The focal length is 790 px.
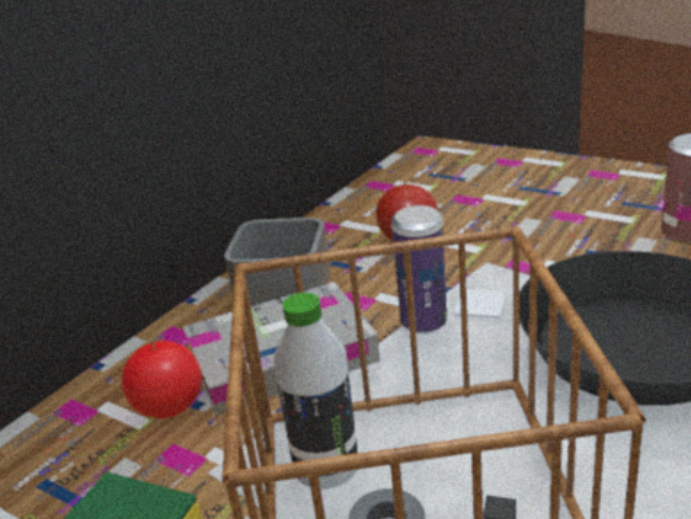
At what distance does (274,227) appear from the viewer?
100.4 cm

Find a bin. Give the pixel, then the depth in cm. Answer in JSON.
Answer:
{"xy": [278, 246], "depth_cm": 101.7}

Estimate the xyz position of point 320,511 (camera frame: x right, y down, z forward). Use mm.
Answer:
(-15, 150, 468)

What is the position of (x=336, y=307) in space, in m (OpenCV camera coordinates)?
(-0.010, 0.053, 0.864)

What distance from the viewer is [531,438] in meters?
0.455

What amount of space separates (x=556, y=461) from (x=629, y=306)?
443 millimetres

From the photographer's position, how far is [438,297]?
843 millimetres

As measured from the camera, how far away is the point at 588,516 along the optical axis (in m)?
0.620

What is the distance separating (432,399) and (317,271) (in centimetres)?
24.0

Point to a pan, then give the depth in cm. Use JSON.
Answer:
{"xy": [659, 322], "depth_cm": 83.1}

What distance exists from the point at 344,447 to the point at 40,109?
489 millimetres

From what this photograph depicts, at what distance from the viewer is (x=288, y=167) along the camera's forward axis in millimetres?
1225

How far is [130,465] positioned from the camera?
2.385ft

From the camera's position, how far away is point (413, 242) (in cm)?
67.7

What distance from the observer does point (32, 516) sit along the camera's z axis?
0.683 m
